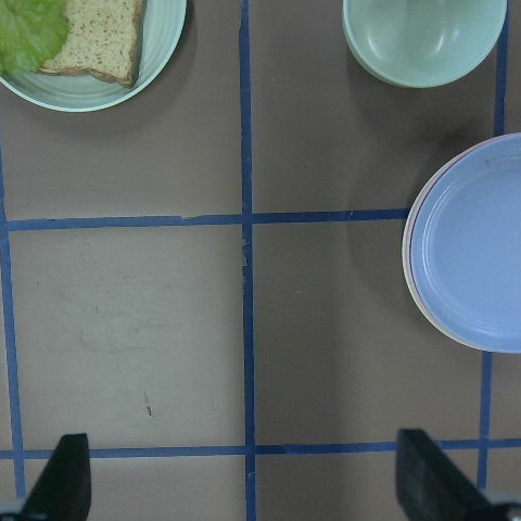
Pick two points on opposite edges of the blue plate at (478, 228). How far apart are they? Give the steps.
True size ≈ 18.7 cm
Edges: (477, 148), (477, 347)
Size in pixels = 347 − 148 = 199 px
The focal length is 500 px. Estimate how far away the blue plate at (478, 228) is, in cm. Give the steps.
Distance from the camera = focal length × true size ÷ size in pixels = 500 × 18.7 ÷ 199 = 47.0 cm
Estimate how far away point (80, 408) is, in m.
0.520
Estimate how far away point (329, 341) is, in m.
0.509
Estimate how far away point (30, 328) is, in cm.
51.0
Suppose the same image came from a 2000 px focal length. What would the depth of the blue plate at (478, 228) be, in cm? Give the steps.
Distance from the camera = focal length × true size ÷ size in pixels = 2000 × 18.7 ÷ 199 = 187.9 cm
